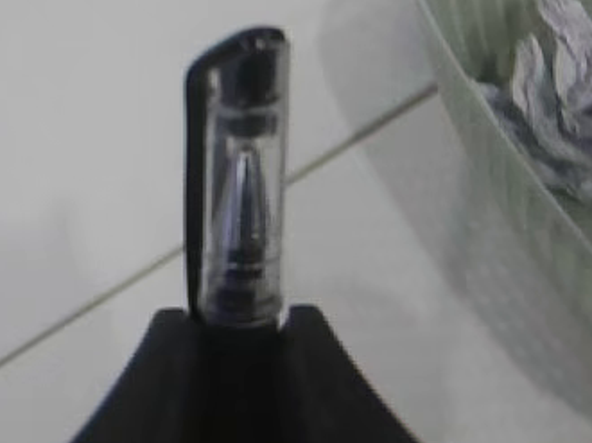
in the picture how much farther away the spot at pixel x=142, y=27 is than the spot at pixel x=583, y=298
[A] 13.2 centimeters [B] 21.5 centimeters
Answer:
[A]
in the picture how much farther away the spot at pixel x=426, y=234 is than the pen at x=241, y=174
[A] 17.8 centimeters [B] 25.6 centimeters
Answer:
[B]
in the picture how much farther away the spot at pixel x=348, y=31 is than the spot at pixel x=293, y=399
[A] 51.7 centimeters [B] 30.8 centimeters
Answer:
[B]
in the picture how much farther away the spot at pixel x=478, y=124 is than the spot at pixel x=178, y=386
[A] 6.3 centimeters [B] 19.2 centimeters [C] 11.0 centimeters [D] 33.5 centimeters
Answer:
[B]
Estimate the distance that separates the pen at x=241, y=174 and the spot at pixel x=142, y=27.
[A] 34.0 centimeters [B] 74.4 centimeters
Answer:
[A]
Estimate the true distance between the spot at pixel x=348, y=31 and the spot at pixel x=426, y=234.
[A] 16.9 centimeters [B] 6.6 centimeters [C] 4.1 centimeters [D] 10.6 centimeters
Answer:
[D]
